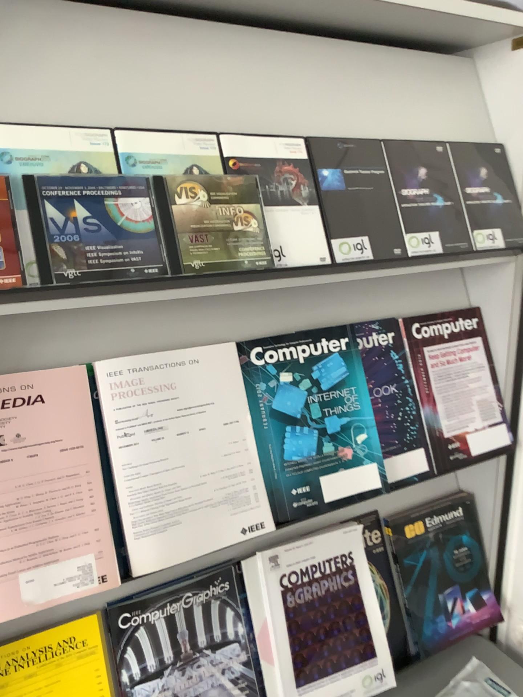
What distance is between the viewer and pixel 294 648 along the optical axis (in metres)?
0.95

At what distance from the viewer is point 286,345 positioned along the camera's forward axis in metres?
0.89

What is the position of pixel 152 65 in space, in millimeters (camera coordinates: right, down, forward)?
(-139, -355, 744)

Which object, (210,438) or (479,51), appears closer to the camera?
(210,438)

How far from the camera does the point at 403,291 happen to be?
1.04 meters

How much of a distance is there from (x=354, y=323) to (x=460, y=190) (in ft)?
0.90

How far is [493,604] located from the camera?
1.18m

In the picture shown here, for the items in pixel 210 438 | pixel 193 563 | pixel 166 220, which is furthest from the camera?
pixel 193 563

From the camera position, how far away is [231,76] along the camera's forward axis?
2.61ft

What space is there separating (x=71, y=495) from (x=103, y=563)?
0.09m

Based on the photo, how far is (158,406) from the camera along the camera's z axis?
77 centimetres

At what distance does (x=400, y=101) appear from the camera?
94 cm

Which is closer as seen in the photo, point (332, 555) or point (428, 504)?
point (332, 555)

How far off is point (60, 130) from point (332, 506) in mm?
644

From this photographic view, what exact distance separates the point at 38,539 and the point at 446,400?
0.70 m

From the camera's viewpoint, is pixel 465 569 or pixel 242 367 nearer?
pixel 242 367

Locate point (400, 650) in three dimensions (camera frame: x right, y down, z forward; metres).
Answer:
(0.27, 0.59, 1.10)

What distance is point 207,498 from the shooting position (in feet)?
2.57

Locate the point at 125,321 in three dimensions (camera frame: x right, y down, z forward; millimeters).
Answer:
(-190, -27, 812)

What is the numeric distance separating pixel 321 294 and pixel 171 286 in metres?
0.34

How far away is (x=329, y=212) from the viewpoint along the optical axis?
81cm

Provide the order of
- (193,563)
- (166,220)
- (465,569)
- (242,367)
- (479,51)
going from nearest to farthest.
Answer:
(166,220) < (242,367) < (193,563) < (479,51) < (465,569)

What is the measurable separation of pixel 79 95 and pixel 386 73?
508 mm
